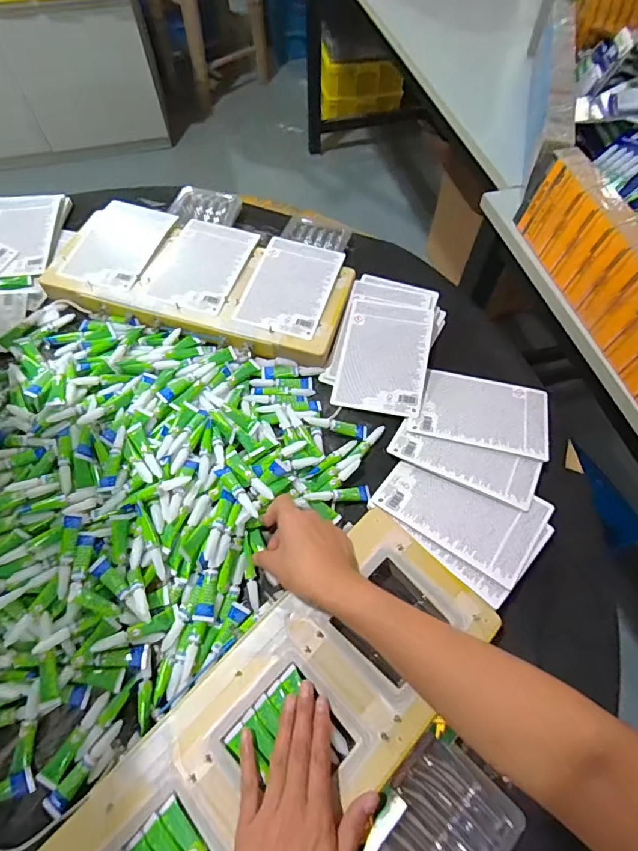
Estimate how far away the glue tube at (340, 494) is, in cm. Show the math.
Edges: (303, 496), (370, 495)
Actual size ≈ 7.8 cm
Size in the image = √((370 − 303)² + (496 − 495)²) = 67 px
Focal length ≈ 460 px
Depth = focal length × actual size ÷ size in the image = 460 × 7.8 ÷ 67 = 53.6 cm
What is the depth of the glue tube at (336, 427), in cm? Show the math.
Edges: (304, 420), (368, 434)
Actual size ≈ 8.2 cm
Size in the image = √((368 − 304)² + (434 − 420)²) = 66 px
Depth = focal length × actual size ÷ size in the image = 460 × 8.2 ÷ 66 = 57.2 cm
